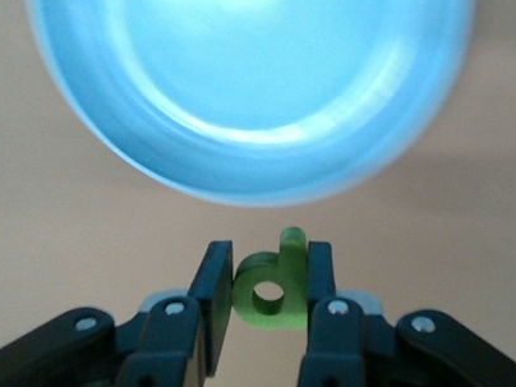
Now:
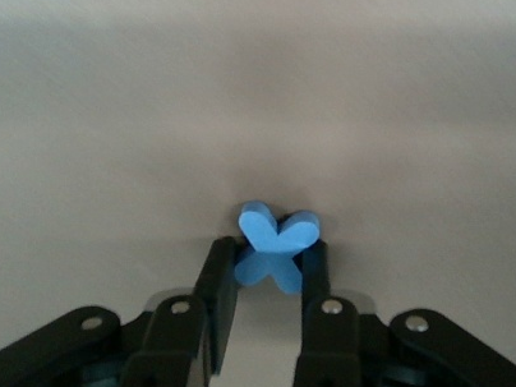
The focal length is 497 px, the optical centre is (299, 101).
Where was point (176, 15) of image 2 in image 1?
out of view
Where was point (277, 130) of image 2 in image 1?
out of view
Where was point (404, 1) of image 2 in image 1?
out of view
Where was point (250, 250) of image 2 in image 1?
moved
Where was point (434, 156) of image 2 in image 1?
out of view
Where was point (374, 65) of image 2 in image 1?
out of view
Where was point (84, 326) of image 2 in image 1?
on the gripper
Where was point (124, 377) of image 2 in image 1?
on the gripper
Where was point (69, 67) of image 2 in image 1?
out of view
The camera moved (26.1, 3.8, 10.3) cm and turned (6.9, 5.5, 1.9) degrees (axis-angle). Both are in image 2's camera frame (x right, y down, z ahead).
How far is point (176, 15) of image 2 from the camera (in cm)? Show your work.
Match in image 1: out of view, so can't triangulate
Estimated depth ≈ 14.6 cm
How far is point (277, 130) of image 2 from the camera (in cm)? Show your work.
Match in image 1: out of view, so can't triangulate
Estimated depth ≈ 15.1 cm
